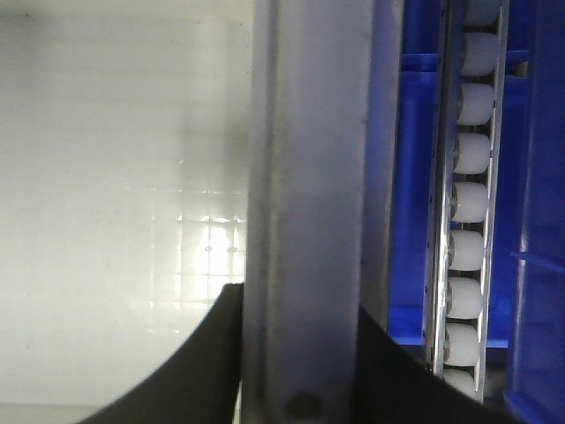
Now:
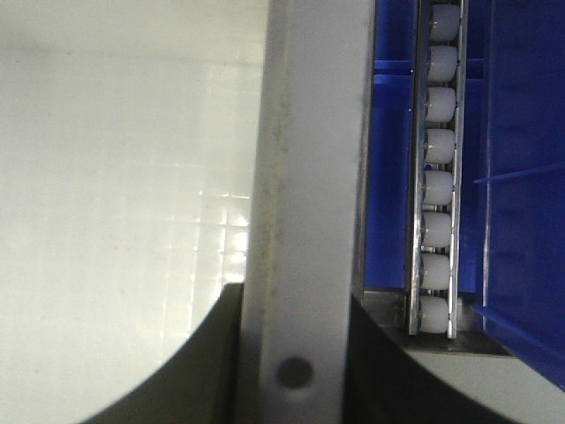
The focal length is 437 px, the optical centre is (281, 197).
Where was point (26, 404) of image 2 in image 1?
out of view
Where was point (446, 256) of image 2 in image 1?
[473, 328]
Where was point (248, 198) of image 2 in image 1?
hidden
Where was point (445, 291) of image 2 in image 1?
[472, 367]
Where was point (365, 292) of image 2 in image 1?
hidden
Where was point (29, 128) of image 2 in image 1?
out of view
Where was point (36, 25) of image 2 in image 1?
out of view
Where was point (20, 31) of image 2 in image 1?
out of view
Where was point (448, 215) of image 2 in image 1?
[478, 285]
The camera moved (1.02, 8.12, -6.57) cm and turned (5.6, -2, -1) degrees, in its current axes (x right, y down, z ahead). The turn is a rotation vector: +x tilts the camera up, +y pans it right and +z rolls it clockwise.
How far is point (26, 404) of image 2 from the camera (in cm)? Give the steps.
In image 1: out of view, so can't triangulate
Estimated depth ≈ 29.4 cm
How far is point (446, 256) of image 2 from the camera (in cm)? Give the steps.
In image 1: (473, 328)
Lens distortion: small
Without the rotation = (473, 328) rotated by (-5.6, 2, 1) degrees = (496, 382)
Shift in y = 382 - 256 = 126 px
Pixels from centre = 382 - 197 = 185 px
Depth = (focal length * move down - pixels from centre * move ahead) / shift = (437 * 8.12 - 185 * (-6.57)) / 126 = (3548.44 - (-1215.45)) / 126 = 4763.89 / 126 = 37.8 cm
